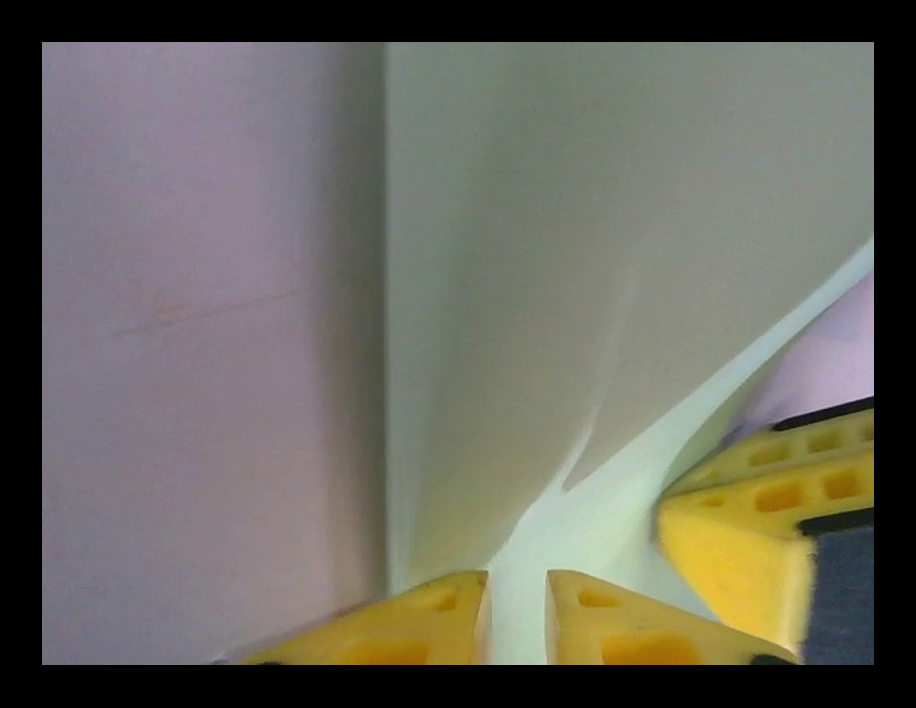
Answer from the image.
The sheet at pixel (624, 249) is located 6 centimeters from the end effector's fingertips.
